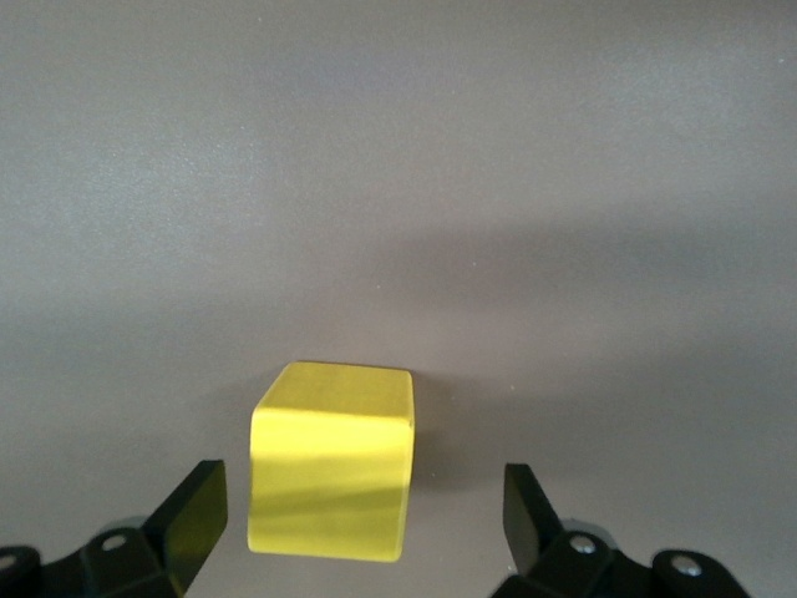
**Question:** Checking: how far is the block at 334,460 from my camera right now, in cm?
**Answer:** Looks like 14.6 cm.

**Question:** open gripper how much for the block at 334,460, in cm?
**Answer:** Close to 4.9 cm.

